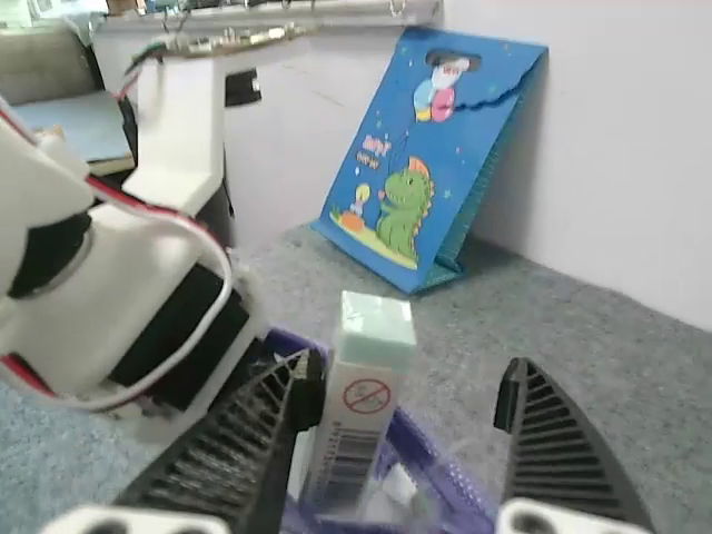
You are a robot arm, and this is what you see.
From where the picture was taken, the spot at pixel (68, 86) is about 2129 millimeters away.
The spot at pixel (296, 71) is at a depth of 830 millimeters.
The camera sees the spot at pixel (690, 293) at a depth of 427 millimeters.
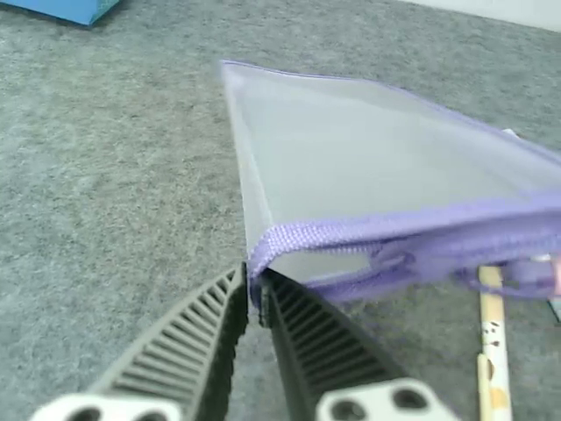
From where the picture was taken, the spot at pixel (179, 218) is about 233 millimeters away.
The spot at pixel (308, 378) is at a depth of 82 millimeters.
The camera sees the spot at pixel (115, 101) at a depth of 284 millimeters.
